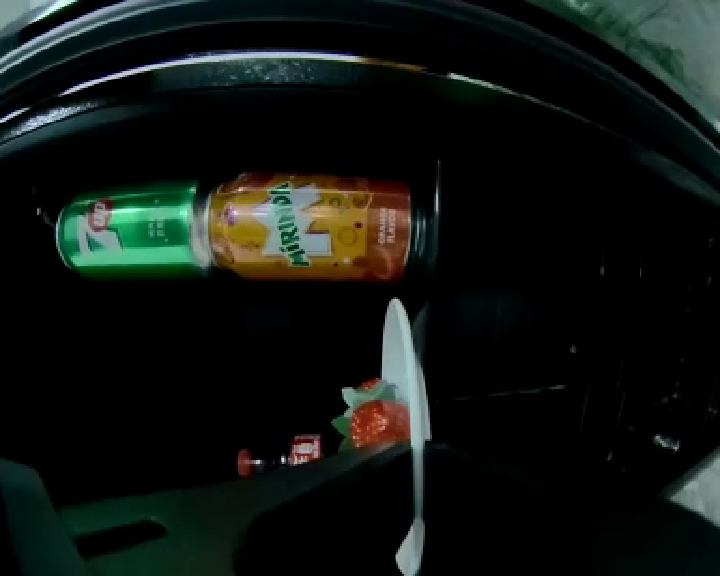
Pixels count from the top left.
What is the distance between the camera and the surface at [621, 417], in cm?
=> 30.2 cm.
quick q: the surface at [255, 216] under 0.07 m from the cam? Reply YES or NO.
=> NO.
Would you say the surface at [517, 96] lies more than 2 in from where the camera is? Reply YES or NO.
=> YES.
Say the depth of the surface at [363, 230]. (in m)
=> 0.147 m.
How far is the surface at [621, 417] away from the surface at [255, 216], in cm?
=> 54.8 cm.
